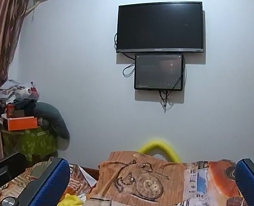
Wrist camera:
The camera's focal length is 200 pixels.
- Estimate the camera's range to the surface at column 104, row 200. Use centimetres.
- 70.5 cm.
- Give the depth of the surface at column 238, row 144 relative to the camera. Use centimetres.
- 141.5 cm.
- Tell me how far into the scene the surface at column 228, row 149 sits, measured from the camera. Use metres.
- 1.447 m.
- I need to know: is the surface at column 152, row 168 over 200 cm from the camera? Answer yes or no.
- No.
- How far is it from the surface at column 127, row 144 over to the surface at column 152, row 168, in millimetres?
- 846 mm.
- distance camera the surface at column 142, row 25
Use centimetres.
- 154.9 cm.
